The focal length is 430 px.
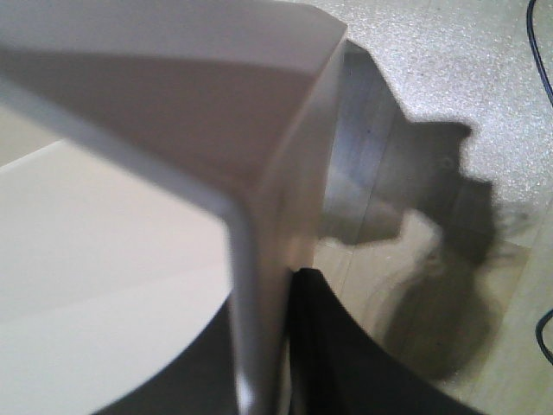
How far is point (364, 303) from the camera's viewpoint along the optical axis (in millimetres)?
660

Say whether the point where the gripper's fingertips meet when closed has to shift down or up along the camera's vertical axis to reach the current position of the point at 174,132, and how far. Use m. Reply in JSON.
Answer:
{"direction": "up", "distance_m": 0.041}

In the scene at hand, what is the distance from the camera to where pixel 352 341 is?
80mm

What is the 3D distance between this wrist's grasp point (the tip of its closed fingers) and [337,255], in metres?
0.548

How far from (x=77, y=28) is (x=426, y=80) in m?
0.566

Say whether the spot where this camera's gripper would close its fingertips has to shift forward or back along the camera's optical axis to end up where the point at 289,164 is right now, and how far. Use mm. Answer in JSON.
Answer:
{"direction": "back", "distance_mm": 27}

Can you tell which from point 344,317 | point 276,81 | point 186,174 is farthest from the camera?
point 276,81

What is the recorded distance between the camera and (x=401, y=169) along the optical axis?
621mm

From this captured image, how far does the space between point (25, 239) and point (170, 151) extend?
0.883ft

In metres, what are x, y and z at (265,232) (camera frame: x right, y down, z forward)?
(-0.002, 0.007, 0.074)

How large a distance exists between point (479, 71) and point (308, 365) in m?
0.595

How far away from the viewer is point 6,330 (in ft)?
0.808

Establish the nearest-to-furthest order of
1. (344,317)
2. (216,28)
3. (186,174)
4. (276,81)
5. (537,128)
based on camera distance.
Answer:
(186,174) < (344,317) < (276,81) < (216,28) < (537,128)

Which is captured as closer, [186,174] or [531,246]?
[186,174]

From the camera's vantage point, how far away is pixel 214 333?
0.081m

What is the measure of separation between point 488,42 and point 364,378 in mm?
607

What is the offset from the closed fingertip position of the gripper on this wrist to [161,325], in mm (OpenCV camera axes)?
(-68, 47, 130)

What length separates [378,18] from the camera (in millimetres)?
583

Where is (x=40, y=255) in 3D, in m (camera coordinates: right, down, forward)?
(-0.154, 0.041, 0.279)

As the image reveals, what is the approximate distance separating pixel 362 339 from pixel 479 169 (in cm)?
57.3

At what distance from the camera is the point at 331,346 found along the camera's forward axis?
0.257ft

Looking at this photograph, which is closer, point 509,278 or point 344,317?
point 344,317

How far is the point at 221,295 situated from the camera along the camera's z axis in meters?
0.259

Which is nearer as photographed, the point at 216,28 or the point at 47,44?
the point at 47,44

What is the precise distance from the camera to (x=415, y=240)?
63.0 cm

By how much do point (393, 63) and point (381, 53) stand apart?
22 millimetres

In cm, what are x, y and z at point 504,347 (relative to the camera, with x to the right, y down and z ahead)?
(32.6, 22.5, 62.5)
